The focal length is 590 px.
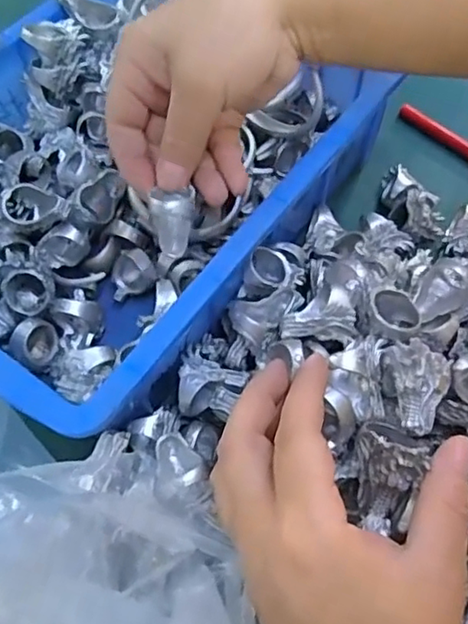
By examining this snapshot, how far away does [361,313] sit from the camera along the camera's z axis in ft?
0.931

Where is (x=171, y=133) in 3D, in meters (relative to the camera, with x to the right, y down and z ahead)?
(-0.028, -0.085, 0.279)

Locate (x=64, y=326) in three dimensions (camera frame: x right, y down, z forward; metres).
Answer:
(-0.092, 0.006, 0.341)

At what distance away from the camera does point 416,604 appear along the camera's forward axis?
20.0cm

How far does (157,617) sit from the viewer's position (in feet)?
0.824

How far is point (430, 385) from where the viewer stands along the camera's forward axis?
0.837 ft

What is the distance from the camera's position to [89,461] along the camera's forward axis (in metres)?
0.286

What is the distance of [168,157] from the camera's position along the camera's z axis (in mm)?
286

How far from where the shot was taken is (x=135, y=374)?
0.259m

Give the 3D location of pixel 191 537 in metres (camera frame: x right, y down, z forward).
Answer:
(-0.017, 0.099, 0.275)

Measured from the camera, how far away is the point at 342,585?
0.198 metres

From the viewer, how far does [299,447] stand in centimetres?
22.6
